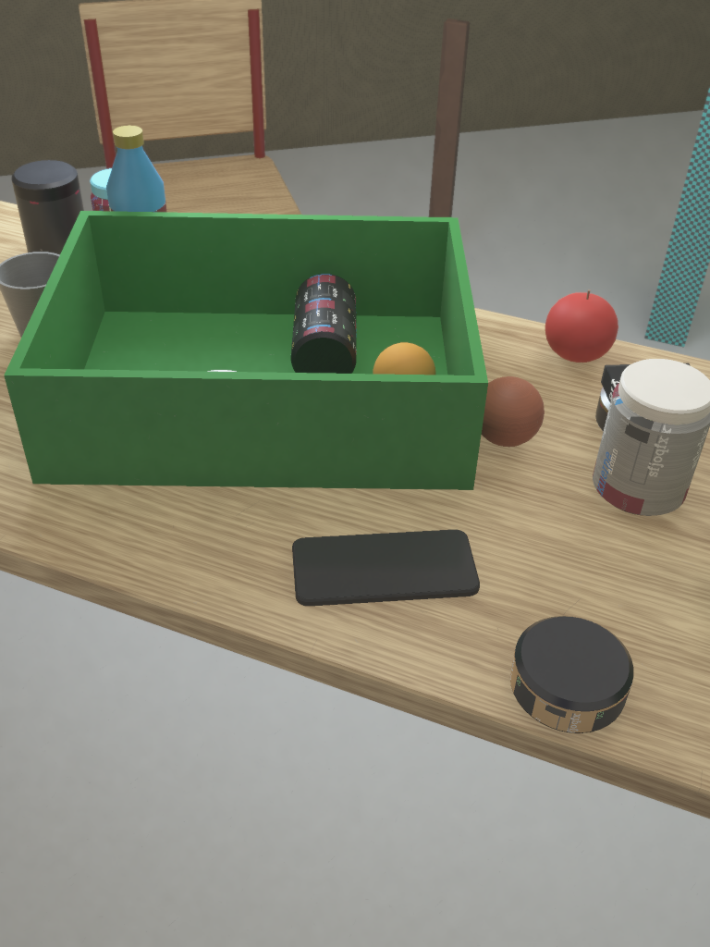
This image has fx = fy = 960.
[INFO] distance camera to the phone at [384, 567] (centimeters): 79.1
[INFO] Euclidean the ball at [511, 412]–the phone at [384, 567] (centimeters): 20.0
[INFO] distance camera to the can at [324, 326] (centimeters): 95.1
